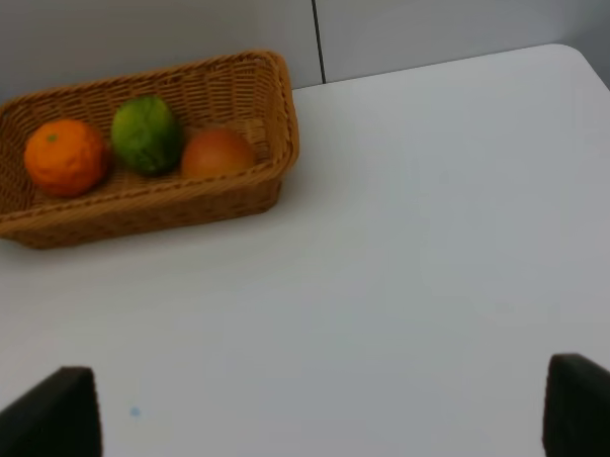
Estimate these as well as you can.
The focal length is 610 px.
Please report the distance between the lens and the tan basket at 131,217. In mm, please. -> 521 mm.
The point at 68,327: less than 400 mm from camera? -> No.
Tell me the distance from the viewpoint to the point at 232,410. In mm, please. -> 419 mm.
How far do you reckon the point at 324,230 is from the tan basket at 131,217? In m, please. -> 0.166 m.
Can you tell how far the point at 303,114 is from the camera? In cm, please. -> 65.3 cm.
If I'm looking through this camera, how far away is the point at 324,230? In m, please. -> 0.528 m.
